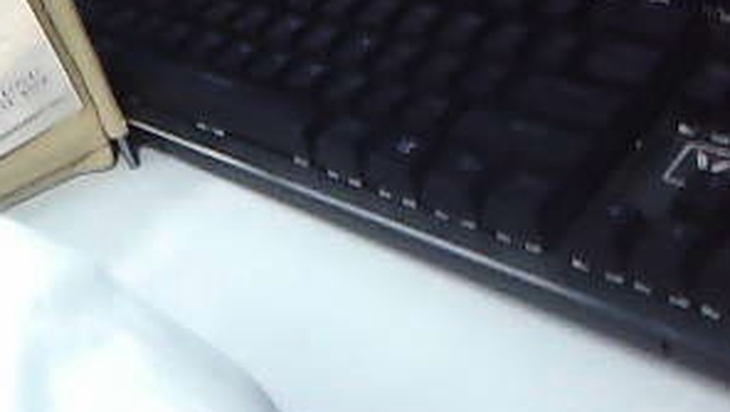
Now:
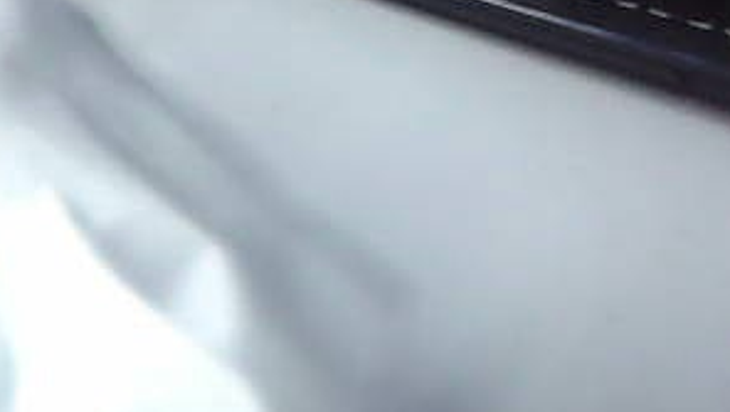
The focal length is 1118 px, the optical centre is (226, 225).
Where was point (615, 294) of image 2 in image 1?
out of view
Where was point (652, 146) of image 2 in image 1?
[640, 404]
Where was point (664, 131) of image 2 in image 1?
[650, 391]
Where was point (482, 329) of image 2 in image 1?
out of view
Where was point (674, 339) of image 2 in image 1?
out of view
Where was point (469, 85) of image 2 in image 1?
[475, 336]
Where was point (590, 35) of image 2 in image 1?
[583, 303]
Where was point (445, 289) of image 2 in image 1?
out of view
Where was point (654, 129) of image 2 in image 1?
[642, 388]
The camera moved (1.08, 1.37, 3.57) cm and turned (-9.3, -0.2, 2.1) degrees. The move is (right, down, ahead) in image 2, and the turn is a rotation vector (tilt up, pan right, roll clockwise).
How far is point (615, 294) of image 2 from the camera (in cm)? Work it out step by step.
Same point in image 1: out of view, so can't triangulate
Depth ≈ 25.5 cm
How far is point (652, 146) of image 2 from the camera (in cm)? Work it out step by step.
Same point in image 1: (640, 404)
Lens distortion: small
Corrected for the turn = (640, 404) rotated by (9.3, 0.2, -2.1) degrees = (643, 206)
Disparity in y = 206 - 146 = 60 px
Pixels from centre = 206 - 225 = -19 px
Depth = (focal length · move down - pixels from centre · move ahead) / disparity = (1118 · 1.37 - (-19) · 3.57) / 60 = (1531.66 - (-67.83)) / 60 = 1599.49 / 60 = 26.7 cm
